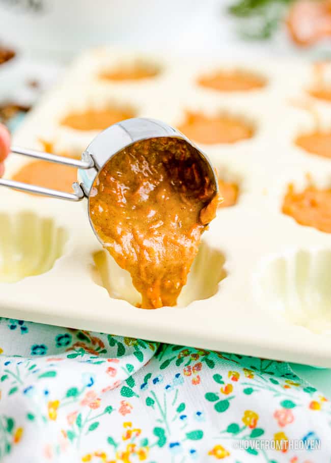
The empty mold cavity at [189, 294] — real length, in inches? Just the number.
2.7

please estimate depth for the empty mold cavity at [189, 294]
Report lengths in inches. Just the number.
18.3

